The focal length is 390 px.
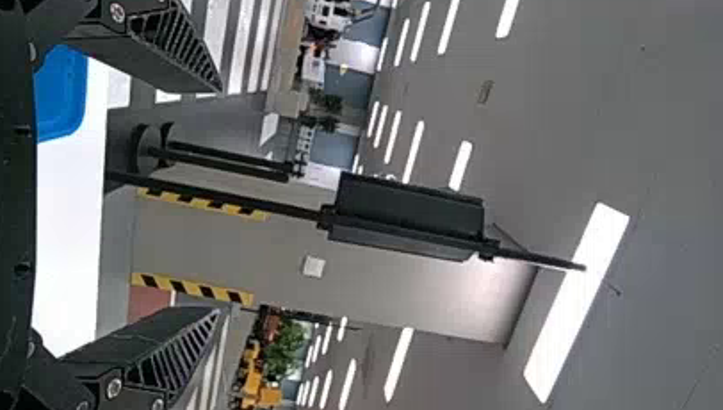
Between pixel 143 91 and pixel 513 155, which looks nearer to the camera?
pixel 143 91

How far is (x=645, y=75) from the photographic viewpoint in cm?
207.6

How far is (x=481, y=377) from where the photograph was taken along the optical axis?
10.148 ft

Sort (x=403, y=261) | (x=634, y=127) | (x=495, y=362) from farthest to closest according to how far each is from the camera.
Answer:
(x=495, y=362)
(x=403, y=261)
(x=634, y=127)

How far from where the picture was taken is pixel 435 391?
3.88 metres

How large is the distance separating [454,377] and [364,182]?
101.72 inches

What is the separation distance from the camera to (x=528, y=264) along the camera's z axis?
2.64m

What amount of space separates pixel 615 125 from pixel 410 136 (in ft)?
16.51

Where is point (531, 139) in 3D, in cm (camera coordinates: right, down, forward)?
(135.8, -52.1, 306.8)

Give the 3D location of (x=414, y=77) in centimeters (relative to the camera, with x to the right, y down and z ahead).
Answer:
(107.1, -260.6, 783.2)

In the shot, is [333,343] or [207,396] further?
[333,343]

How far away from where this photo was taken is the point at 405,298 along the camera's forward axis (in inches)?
103.65

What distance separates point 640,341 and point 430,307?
3.947 feet

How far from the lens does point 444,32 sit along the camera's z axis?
6.27 metres

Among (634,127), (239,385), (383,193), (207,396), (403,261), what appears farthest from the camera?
(239,385)

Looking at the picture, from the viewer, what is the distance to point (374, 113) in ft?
36.39

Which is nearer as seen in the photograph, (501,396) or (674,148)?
(674,148)

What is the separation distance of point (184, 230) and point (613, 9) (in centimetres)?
305.5

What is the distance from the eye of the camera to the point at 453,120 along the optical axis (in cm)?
499.7

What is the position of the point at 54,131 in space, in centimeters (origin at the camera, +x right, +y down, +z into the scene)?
(-26.3, -6.3, 32.5)

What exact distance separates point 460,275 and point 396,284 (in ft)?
1.44

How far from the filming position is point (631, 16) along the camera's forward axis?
2259 millimetres

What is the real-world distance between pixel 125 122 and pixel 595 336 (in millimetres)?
2737
